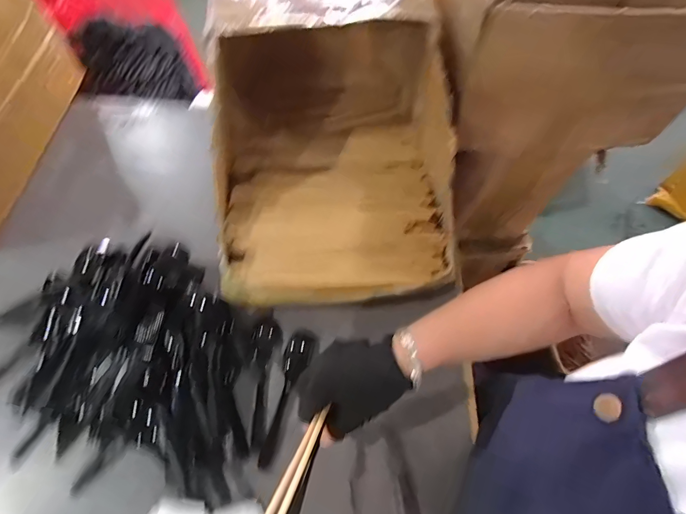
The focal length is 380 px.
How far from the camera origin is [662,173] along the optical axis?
53.31 inches

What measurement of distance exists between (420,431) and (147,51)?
1458 millimetres

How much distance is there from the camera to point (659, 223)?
129.6 cm

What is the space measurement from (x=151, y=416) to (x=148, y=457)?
4.7cm

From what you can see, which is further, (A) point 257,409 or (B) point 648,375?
(A) point 257,409

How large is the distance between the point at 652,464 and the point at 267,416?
1.171ft

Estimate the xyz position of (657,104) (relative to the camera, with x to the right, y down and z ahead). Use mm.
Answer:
(451, -219, 540)

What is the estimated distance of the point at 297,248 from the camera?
1.595 ft

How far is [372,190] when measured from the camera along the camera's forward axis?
54.1 centimetres

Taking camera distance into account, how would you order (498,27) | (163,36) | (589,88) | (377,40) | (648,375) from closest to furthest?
(648,375), (498,27), (589,88), (377,40), (163,36)

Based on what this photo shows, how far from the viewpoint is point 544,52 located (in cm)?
45.9

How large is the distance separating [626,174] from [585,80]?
1.121 metres

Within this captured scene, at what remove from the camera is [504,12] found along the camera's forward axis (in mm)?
417

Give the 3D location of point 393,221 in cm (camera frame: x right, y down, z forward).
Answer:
(7.1, -4.9, 52.4)

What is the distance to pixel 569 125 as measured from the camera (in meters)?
0.568

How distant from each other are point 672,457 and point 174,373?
41.6 centimetres

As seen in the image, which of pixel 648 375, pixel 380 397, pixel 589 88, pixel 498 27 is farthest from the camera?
pixel 589 88

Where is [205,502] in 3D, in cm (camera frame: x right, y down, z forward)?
(-14.1, 25.1, 38.4)

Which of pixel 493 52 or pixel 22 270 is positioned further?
pixel 22 270

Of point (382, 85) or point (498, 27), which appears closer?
point (498, 27)

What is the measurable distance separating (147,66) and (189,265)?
3.780ft

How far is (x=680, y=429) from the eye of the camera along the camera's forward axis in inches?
7.71

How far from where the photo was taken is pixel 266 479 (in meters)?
0.409
